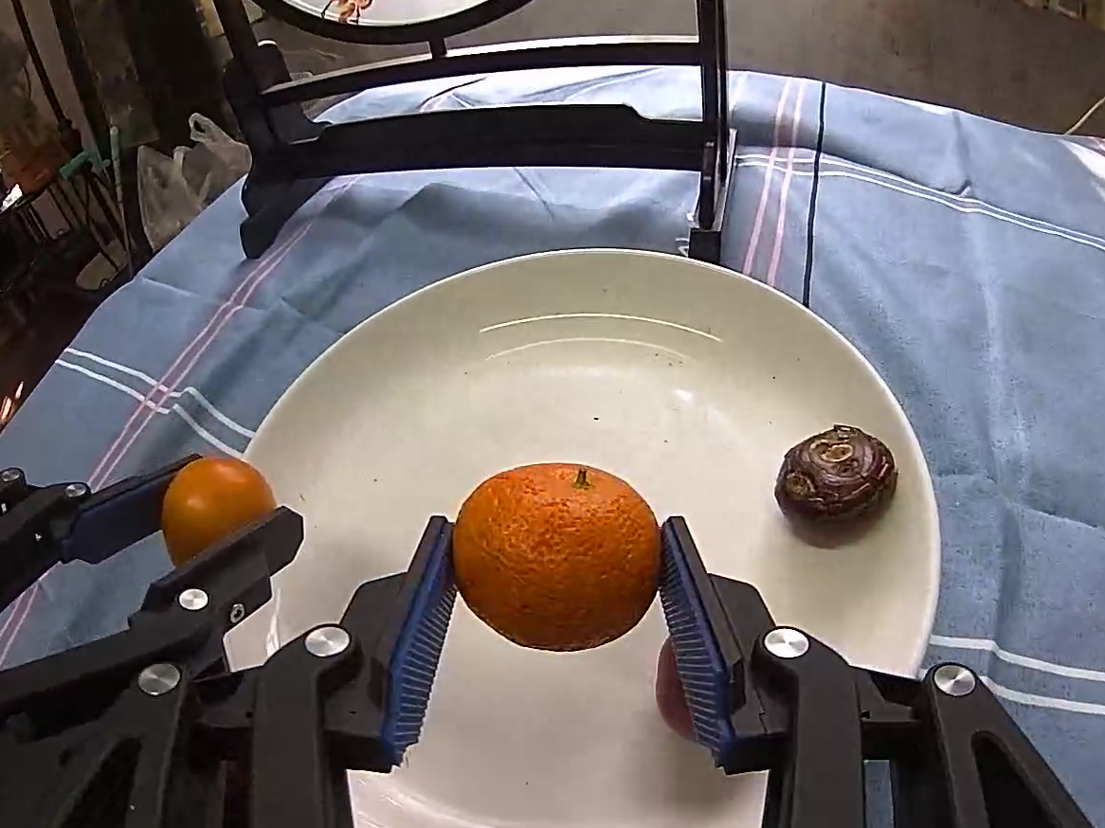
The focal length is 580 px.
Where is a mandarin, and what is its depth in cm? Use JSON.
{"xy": [556, 557], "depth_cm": 10.4}
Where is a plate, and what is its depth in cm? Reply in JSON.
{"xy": [869, 650], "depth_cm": 14.3}
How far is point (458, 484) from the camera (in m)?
0.228
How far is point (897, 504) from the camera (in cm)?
16.7
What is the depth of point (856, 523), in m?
0.175
